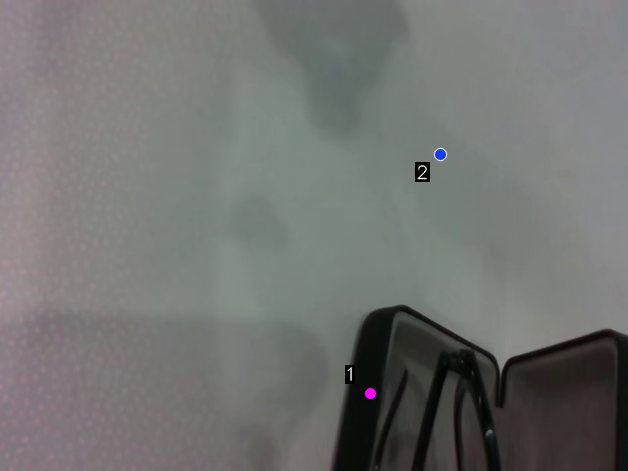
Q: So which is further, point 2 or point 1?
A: point 2
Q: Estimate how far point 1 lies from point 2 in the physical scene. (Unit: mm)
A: 105 mm
